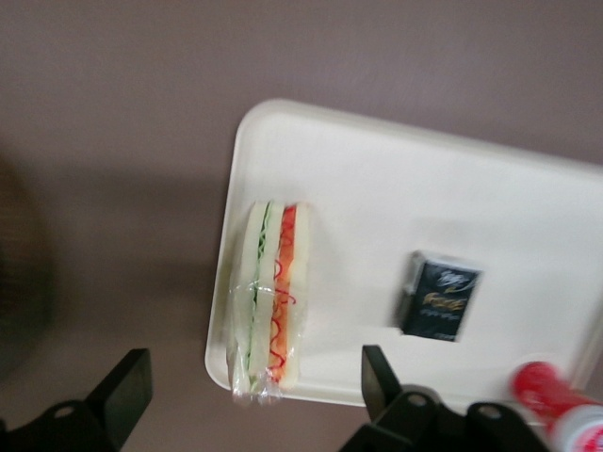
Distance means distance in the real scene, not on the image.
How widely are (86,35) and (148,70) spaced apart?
4.9cm

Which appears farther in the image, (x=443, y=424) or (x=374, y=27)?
(x=374, y=27)

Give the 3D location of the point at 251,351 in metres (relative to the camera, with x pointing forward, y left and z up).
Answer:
(0.246, 0.036, -0.081)

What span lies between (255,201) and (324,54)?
12.9 cm

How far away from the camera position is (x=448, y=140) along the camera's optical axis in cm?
30.9

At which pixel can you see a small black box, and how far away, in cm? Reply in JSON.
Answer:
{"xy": [438, 297], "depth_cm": 31.8}

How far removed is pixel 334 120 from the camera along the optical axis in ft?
0.977

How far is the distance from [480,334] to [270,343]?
0.762ft

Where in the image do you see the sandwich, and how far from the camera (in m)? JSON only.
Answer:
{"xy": [268, 293], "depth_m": 0.256}

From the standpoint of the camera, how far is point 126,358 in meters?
0.135

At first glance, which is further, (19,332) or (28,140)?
(19,332)

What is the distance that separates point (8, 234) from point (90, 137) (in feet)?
0.366

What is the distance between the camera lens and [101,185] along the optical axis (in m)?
0.302

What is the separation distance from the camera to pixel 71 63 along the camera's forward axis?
10.86 inches

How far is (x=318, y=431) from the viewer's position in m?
0.383

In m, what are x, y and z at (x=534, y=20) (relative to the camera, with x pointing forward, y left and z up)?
(0.287, -0.182, 0.166)

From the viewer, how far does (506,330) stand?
1.193ft

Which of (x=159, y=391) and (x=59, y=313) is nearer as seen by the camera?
(x=59, y=313)

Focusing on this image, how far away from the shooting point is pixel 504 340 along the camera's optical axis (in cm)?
36.7
